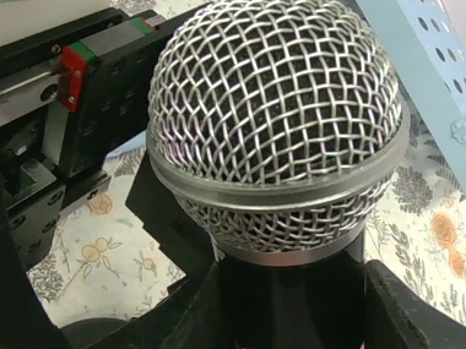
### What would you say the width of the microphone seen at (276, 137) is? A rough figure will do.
49 millimetres

